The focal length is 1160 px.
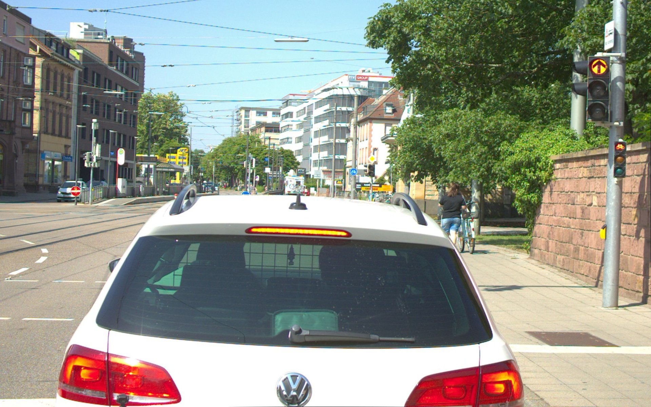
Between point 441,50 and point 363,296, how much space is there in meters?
22.0

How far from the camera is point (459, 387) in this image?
12.1 ft

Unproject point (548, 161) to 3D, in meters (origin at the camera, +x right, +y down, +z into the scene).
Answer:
(4.22, -0.70, 21.76)

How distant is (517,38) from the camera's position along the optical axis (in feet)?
83.2

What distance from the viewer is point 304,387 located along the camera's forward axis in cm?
360

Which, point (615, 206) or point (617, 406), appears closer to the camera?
point (617, 406)

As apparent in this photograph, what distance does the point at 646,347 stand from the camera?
11.0m

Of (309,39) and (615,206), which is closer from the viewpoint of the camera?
(615,206)

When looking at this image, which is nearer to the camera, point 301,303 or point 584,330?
point 301,303

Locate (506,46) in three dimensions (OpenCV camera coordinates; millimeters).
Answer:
(4091, -3393, 25958)

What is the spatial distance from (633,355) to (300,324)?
7124 millimetres

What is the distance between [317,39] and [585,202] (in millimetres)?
39562

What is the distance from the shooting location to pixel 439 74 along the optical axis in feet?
95.2

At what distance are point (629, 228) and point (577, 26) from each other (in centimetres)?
1075

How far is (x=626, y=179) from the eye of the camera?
47.3 feet

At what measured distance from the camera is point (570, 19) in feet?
86.9

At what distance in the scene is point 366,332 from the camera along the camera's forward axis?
375 cm

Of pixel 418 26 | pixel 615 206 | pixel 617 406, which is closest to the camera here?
pixel 617 406

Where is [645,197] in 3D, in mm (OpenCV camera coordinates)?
(4384, -31, 15796)

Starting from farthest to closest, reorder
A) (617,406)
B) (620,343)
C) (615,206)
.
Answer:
(615,206) → (620,343) → (617,406)

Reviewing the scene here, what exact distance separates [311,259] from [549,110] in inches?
1467

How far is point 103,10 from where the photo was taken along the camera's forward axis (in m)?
27.3

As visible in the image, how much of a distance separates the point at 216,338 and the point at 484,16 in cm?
2354
